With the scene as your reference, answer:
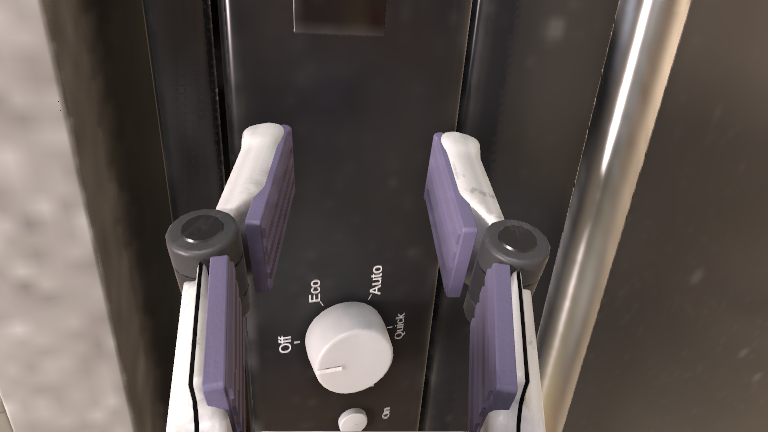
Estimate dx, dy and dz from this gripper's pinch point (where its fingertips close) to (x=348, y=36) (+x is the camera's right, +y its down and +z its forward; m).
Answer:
(-0.007, -0.060, 0.042)

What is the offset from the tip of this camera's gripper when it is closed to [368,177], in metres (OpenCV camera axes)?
(0.000, -0.009, 0.069)

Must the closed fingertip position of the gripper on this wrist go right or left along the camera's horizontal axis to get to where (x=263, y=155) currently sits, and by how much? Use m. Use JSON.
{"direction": "left", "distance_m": 0.025}

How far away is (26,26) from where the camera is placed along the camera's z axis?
128mm

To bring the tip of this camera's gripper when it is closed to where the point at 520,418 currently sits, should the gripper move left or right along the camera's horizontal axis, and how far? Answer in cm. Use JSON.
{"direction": "right", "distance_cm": 3.0}

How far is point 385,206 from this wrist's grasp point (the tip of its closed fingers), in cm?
7.8

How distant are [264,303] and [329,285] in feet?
0.100

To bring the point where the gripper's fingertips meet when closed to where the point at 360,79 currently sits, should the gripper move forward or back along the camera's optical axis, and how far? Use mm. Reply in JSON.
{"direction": "forward", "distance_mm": 50}

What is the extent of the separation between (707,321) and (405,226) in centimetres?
26.3

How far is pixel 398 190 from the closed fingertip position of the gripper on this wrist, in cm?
7.7

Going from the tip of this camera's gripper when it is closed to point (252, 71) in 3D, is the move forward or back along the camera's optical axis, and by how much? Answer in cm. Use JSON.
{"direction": "forward", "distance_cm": 3.7}

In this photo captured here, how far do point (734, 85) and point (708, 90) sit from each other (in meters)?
0.018

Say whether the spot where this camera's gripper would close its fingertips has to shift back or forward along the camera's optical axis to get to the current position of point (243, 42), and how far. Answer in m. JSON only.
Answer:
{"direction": "forward", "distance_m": 0.032}

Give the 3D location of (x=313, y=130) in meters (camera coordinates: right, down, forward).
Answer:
(-0.028, -0.034, 0.189)

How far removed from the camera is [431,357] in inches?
10.68

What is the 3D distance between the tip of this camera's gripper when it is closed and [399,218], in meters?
0.084

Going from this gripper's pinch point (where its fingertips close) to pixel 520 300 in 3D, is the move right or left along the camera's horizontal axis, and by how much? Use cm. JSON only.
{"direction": "right", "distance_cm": 3.3}

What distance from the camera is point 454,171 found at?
125 mm

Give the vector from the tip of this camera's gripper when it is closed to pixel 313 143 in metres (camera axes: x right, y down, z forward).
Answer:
(-0.022, -0.022, 0.055)

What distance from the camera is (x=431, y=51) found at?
0.191 meters
